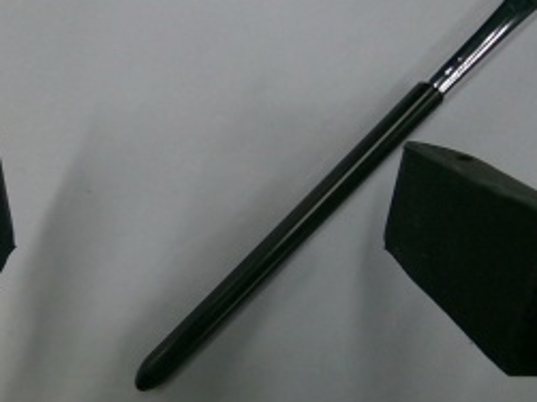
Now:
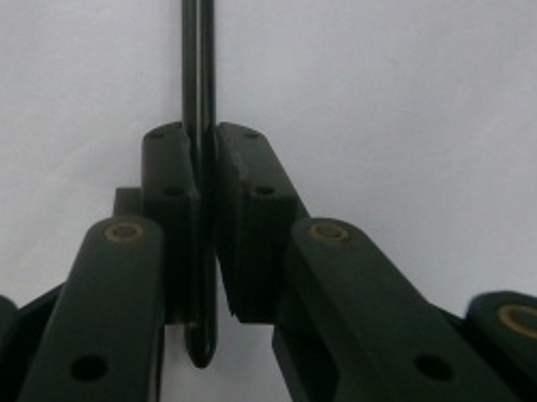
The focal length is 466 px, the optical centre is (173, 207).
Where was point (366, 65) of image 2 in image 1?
hidden
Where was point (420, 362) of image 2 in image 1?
on the gripper
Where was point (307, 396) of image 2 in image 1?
on the gripper
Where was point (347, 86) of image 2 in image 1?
hidden
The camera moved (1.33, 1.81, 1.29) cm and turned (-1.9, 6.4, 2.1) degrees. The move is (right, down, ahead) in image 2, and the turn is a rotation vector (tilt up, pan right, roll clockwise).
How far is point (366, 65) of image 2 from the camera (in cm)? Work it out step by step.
Match in image 1: hidden, so can't triangulate
Depth ~ 11.1 cm
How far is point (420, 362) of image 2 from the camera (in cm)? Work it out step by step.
Match in image 1: it moves with the camera, so can't triangulate
Depth ~ 5.4 cm
